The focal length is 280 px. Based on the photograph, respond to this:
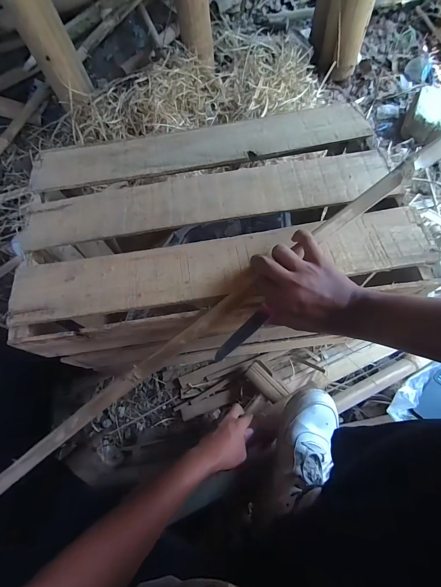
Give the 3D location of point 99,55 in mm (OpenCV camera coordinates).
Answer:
(-514, -1006, 1188)

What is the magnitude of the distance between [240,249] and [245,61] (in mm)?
891

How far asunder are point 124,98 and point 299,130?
0.640 metres

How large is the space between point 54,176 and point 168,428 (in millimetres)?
575

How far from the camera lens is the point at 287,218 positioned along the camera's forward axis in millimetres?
659

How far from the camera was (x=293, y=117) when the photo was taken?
0.503 meters

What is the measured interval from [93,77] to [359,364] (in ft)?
4.769

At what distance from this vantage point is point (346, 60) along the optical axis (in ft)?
3.318

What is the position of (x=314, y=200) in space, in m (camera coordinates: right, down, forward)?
(0.143, -0.140, 0.424)

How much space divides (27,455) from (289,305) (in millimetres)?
398

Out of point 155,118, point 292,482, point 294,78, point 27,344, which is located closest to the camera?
point 27,344

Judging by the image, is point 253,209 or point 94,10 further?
point 94,10

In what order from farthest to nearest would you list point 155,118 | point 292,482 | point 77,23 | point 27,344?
point 77,23, point 155,118, point 292,482, point 27,344

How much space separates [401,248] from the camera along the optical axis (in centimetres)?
38.1

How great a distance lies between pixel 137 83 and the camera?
0.857 m

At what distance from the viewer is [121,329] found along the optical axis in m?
0.381

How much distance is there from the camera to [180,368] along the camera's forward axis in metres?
0.709

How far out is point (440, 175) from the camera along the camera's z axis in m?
0.933

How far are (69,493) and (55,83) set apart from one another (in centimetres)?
108.1

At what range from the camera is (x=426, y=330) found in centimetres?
26.8

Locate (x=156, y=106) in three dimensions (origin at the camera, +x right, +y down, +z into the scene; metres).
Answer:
(-0.190, -0.554, 0.832)

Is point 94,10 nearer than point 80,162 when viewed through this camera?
No

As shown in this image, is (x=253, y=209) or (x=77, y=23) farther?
(x=77, y=23)
